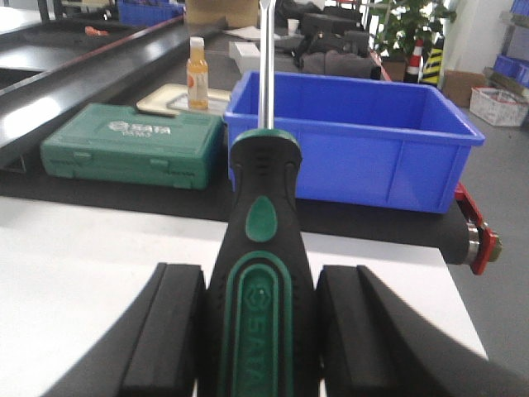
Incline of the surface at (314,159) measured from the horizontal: 88 degrees
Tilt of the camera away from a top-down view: 57 degrees
